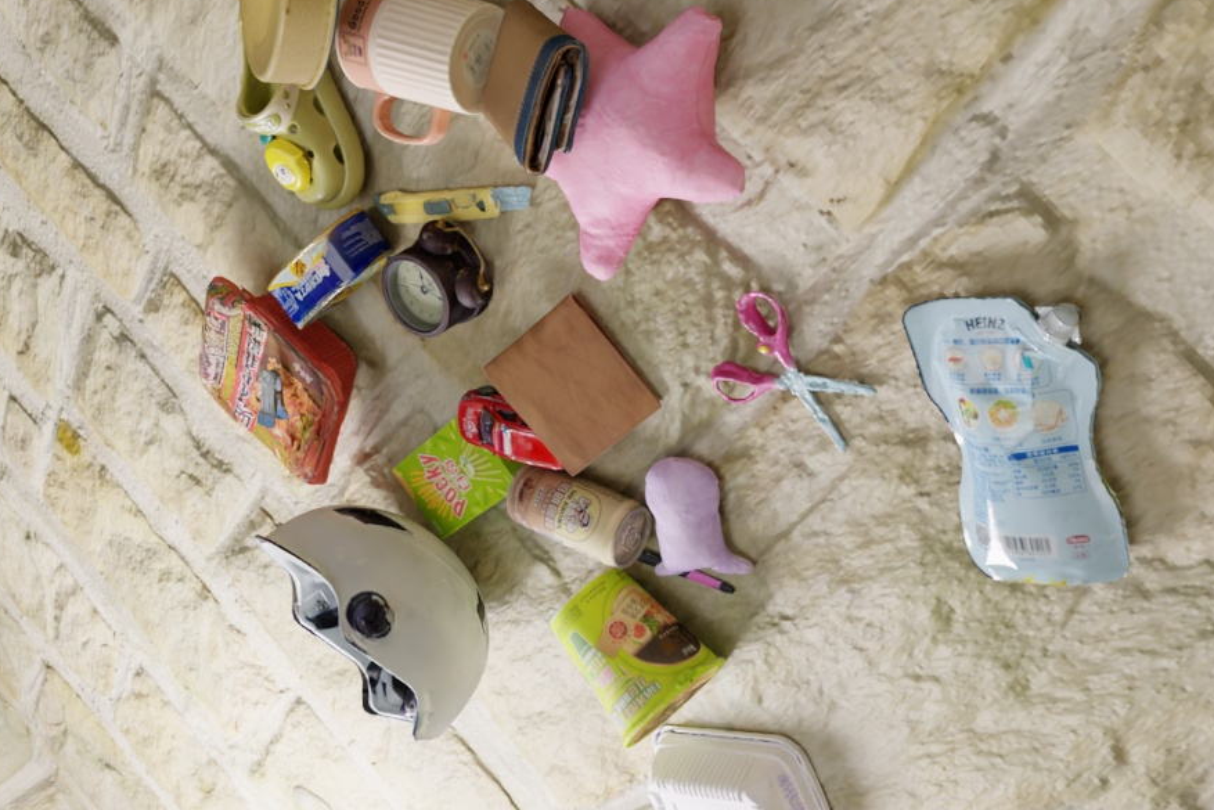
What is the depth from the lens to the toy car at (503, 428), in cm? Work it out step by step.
Opposite edges: (485, 385), (561, 470)
True size across the view ~ 9.6 cm
Size in pixels = sqrt((561 - 485)**2 + (470 - 385)**2) = 114 px
Focal length ~ 1270 px
Depth = focal length * true size / size in pixels = 1270 * 9.6 / 114 = 106.9 cm
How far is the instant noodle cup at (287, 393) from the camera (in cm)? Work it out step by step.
Opposite edges: (214, 278), (326, 481)
True size across the view ~ 22.6 cm
Size in pixels = sqrt((326 - 214)**2 + (481 - 278)**2) = 232 px
Depth = focal length * true size / size in pixels = 1270 * 22.6 / 232 = 123.7 cm
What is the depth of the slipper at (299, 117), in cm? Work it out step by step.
Opposite edges: (242, 43), (326, 208)
True size across the view ~ 15.5 cm
Size in pixels = sqrt((326 - 242)**2 + (208 - 43)**2) = 185 px
Depth = focal length * true size / size in pixels = 1270 * 15.5 / 185 = 106.4 cm
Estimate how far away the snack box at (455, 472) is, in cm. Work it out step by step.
Opposite edges: (435, 532), (516, 464)
True size across the view ~ 9.8 cm
Size in pixels = sqrt((516 - 435)**2 + (532 - 464)**2) = 106 px
Depth = focal length * true size / size in pixels = 1270 * 9.8 / 106 = 117.4 cm
